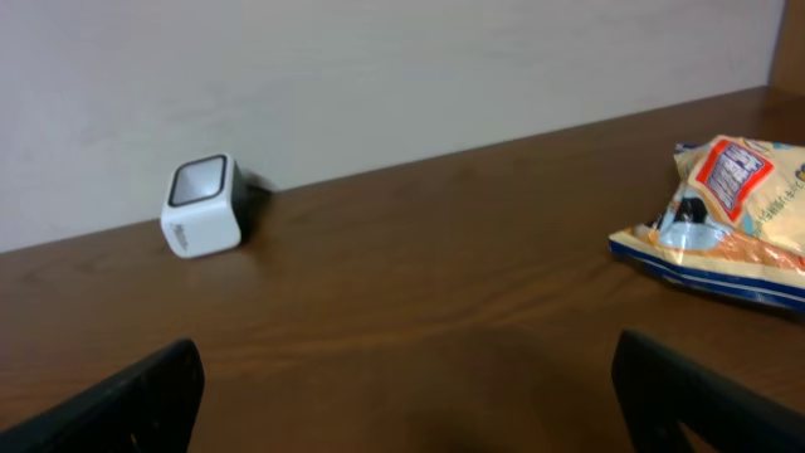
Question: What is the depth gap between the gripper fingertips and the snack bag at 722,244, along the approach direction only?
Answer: Still 17.0 centimeters.

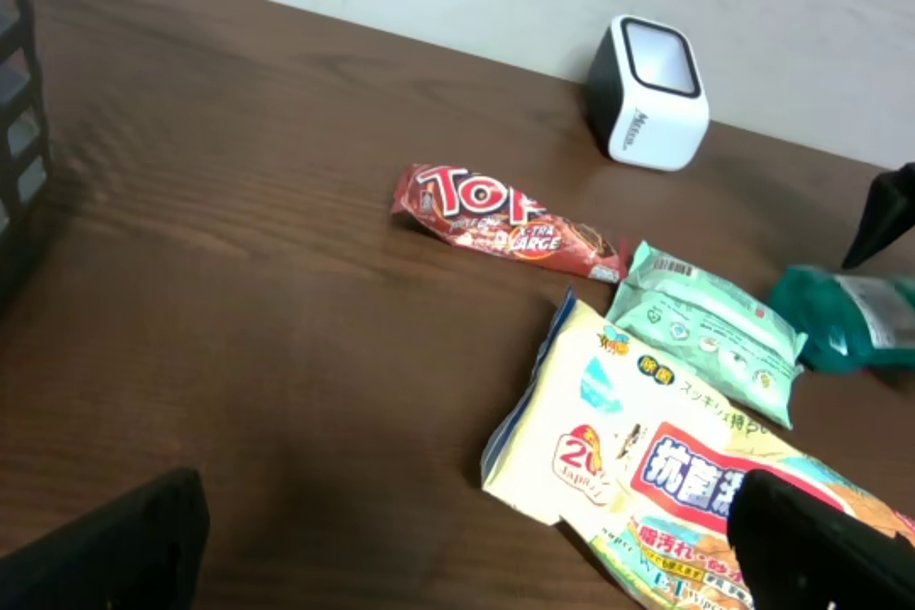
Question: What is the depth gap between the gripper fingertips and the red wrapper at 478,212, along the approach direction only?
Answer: Still 25.3 centimeters.

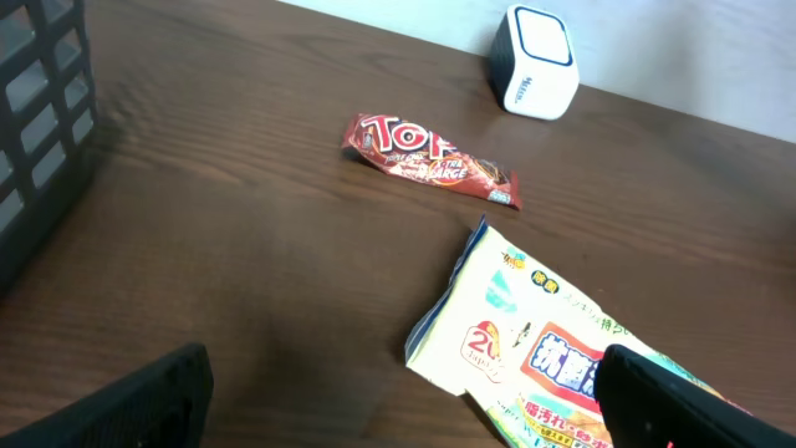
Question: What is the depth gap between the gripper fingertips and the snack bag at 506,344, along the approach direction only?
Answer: Still 10.5 centimeters.

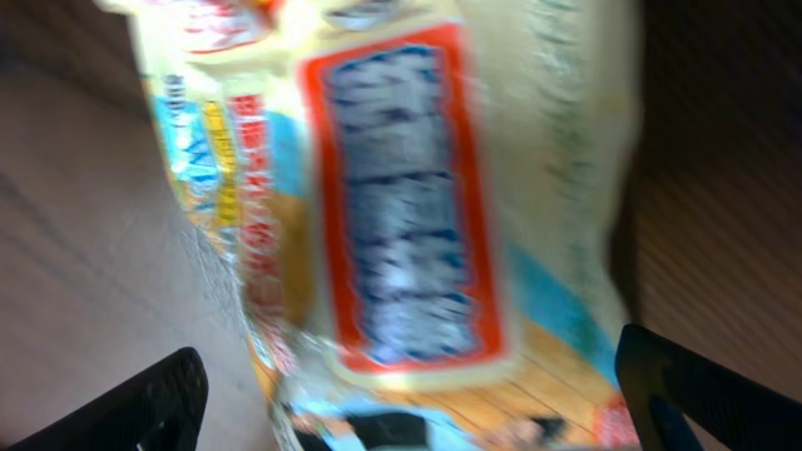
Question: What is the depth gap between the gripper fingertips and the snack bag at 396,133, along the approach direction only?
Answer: Still 2.3 centimeters.

